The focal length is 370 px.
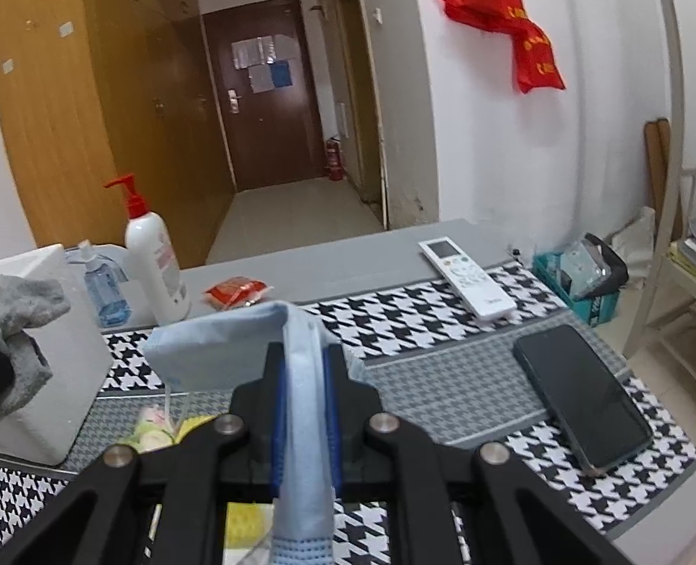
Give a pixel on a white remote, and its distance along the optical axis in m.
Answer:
(467, 277), 0.420 m

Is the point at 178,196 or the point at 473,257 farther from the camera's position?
the point at 178,196

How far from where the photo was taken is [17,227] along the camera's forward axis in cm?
112.3

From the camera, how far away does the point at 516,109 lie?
1.235m

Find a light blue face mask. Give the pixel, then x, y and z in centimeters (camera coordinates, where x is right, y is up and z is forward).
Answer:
(239, 337), at (-4.1, -2.1, 13.3)

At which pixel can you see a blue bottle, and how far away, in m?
[102, 288], 0.417 m

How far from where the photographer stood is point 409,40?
120.0 centimetres

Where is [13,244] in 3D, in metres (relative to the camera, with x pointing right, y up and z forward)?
(-1.469, 0.145, 1.097)

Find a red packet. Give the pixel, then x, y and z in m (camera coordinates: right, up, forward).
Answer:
(239,288), at (-0.137, -0.009, 0.447)

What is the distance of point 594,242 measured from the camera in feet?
4.605

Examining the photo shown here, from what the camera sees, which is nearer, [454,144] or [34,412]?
[34,412]

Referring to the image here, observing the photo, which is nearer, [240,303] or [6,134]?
[240,303]

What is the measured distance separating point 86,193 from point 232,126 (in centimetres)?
254.7

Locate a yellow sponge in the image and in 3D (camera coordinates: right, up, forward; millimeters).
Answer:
(243, 526), at (-60, -157, 187)

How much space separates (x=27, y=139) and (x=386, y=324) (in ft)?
5.533

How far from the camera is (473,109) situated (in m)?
1.217

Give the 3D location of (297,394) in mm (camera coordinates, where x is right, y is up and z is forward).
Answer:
(-13, -31, 96)

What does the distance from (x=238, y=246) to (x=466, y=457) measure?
257.7 centimetres

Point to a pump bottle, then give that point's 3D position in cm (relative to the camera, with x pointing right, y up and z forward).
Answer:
(152, 260), at (-22.7, 2.4, 38.0)

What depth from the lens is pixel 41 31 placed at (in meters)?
0.805

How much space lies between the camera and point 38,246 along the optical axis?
127.6cm

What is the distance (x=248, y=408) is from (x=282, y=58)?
3.901m

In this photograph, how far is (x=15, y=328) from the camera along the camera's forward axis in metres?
0.124
